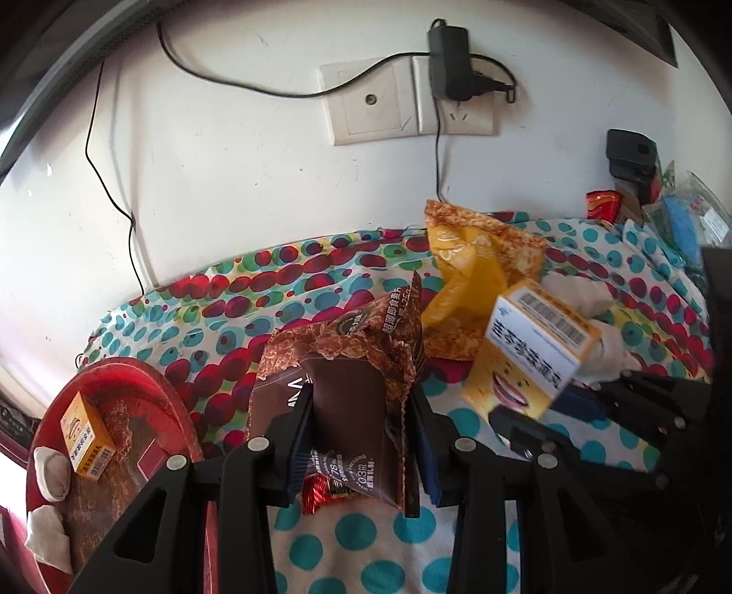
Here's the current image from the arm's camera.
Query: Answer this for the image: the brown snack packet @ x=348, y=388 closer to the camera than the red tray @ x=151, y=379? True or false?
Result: True
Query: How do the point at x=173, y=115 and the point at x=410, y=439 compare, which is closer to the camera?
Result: The point at x=410, y=439
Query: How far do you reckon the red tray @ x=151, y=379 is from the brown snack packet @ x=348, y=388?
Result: 0.179 m
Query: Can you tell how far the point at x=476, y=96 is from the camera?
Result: 0.197 m
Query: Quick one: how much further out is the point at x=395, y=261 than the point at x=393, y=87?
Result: 0.092 m
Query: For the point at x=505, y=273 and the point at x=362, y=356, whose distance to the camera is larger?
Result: The point at x=505, y=273
